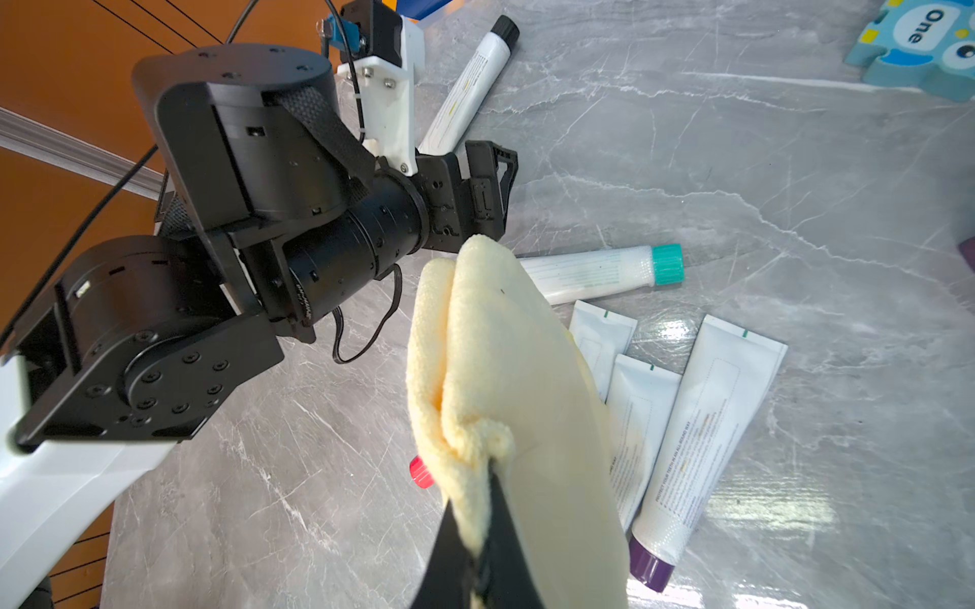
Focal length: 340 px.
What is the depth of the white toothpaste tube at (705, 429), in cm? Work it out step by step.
Physical size ≈ 17.5 cm
Endpoints: (642, 582), (747, 330)
Size in the image = √((747 − 642)² + (582 − 330)²) = 273 px
Distance = focal length × physical size ÷ size in the image = 340 × 17.5 ÷ 273 = 21.8 cm
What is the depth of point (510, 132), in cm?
36.1
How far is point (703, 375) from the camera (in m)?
0.244
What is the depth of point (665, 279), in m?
0.252
